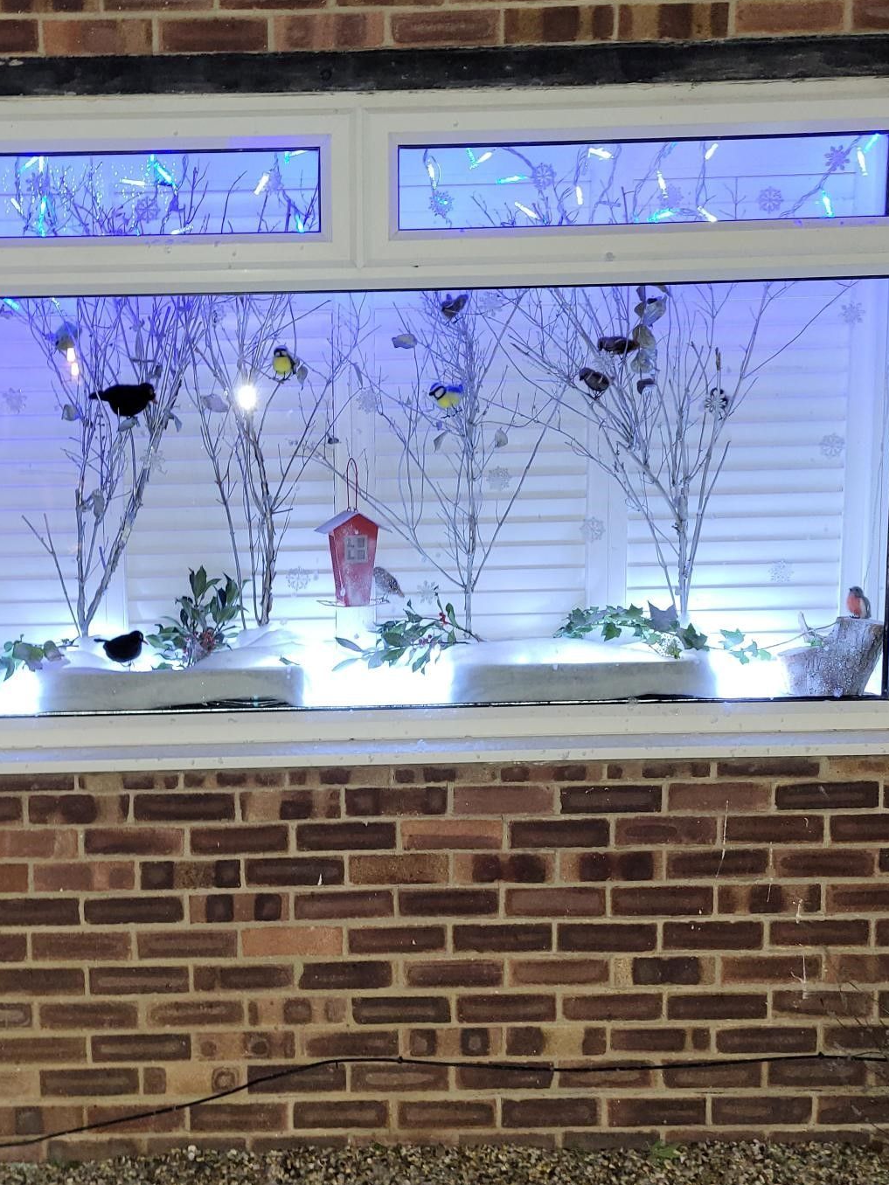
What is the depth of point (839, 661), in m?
3.111
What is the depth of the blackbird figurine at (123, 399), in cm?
314.8
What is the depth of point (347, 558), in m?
3.221
